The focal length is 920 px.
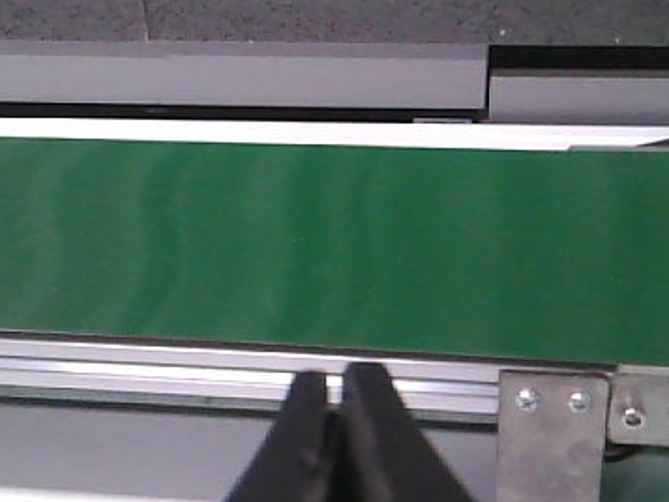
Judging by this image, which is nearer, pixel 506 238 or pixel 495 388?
pixel 495 388

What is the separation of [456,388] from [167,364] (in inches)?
3.83

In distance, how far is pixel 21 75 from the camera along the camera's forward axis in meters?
0.635

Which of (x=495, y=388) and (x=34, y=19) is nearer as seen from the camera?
(x=495, y=388)

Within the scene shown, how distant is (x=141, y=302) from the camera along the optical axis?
0.331 meters

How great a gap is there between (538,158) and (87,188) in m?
0.203

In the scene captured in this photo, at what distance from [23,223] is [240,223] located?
3.55 inches

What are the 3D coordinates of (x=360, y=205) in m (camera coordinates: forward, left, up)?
(0.387, -0.011, 0.019)

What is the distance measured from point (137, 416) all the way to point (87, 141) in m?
0.139

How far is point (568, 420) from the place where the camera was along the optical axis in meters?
0.303

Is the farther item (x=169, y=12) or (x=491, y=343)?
(x=169, y=12)

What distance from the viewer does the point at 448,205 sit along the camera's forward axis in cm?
38.5

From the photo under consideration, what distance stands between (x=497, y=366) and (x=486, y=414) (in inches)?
0.74

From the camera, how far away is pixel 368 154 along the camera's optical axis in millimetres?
424

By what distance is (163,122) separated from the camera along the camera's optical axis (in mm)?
636

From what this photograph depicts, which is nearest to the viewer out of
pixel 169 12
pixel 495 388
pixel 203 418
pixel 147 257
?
pixel 495 388

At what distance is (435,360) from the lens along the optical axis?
30.3cm

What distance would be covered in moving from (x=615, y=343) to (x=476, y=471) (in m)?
0.069

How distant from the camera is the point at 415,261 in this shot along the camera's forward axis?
13.73 inches

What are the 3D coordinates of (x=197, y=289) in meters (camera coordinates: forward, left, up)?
(0.337, 0.050, -0.014)

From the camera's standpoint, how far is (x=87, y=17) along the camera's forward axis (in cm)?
59.6

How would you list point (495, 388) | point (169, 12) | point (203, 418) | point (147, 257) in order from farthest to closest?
point (169, 12) → point (203, 418) → point (147, 257) → point (495, 388)

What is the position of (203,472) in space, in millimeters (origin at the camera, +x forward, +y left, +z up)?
(361, 50, -85)
